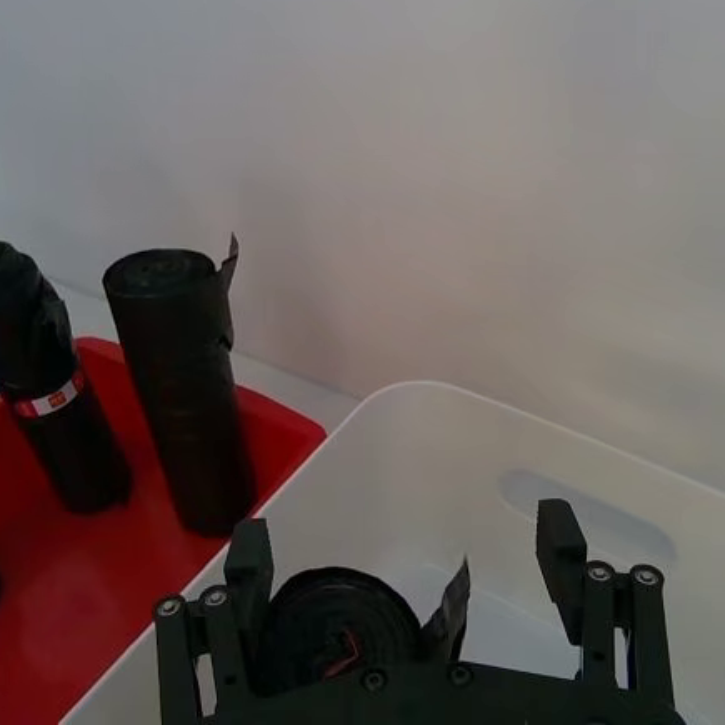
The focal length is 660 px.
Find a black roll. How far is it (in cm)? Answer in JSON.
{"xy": [12, 315], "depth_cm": 28.5}
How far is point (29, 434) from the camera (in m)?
0.329
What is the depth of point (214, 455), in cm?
32.6
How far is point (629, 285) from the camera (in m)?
0.304
